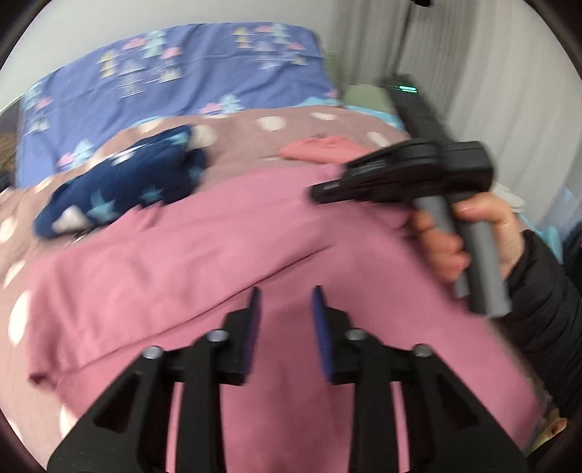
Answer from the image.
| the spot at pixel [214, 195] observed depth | 271 millimetres |
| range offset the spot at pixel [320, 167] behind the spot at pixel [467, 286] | 184 millimetres |
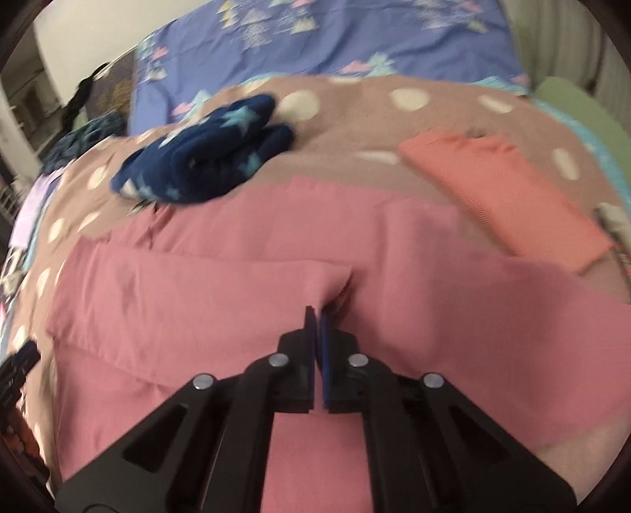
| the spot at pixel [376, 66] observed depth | 552 millimetres |
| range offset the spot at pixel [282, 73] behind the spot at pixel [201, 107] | 123 millimetres |
